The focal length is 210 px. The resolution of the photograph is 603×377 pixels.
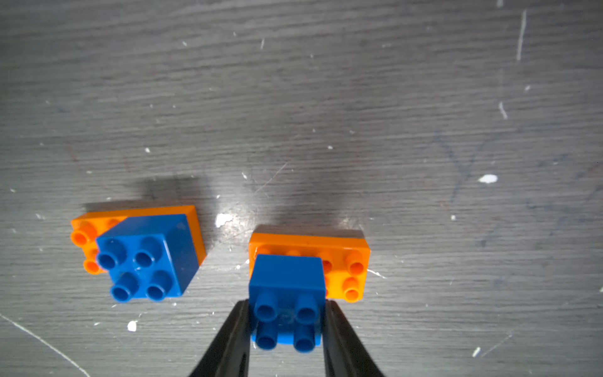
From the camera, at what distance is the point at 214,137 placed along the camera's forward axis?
0.101 metres

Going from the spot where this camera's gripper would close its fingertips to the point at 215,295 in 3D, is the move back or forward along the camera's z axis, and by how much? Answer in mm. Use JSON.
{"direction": "forward", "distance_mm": 37}

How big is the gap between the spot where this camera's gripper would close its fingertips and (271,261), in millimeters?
22

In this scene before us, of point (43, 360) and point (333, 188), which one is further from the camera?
point (43, 360)

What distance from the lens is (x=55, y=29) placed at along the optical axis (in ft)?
0.297

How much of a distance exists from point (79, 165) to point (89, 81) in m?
0.041

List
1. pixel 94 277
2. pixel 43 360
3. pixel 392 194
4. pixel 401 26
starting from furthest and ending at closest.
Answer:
pixel 43 360 → pixel 94 277 → pixel 392 194 → pixel 401 26

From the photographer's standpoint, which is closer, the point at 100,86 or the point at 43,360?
the point at 100,86

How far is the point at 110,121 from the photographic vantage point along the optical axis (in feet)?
0.334

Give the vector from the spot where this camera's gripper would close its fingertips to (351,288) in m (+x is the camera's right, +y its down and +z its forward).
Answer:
(0.029, -0.005, 0.010)

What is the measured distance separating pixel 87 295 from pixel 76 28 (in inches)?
5.69

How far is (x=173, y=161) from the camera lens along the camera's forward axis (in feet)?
0.348

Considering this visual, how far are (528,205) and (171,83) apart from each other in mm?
178

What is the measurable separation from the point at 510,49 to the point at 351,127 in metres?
0.066

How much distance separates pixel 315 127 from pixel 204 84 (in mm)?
53

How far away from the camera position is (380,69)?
0.289ft

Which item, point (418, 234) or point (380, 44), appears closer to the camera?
point (380, 44)

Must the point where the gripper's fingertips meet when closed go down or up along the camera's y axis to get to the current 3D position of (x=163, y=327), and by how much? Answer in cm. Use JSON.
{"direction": "down", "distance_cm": 3.7}

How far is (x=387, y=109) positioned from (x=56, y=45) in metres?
0.148

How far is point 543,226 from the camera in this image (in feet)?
0.346

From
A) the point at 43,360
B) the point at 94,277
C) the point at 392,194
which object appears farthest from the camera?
the point at 43,360

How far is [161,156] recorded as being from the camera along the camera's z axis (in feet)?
0.347

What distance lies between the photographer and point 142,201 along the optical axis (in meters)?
0.114

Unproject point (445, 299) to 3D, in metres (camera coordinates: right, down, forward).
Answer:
(0.089, 0.060, 0.123)

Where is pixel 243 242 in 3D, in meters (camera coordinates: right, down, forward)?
(-0.028, 0.028, 0.119)

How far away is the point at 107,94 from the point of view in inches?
3.85

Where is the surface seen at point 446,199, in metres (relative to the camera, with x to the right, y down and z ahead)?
(0.076, 0.005, 0.104)
